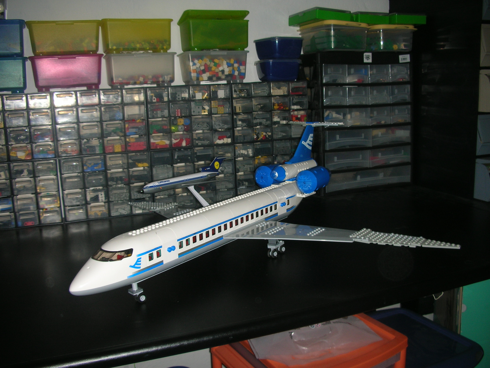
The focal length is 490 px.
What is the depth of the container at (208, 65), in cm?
135.3
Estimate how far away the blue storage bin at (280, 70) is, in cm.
142.0
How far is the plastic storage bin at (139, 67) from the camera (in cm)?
127.8
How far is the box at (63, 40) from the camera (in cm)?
119.8
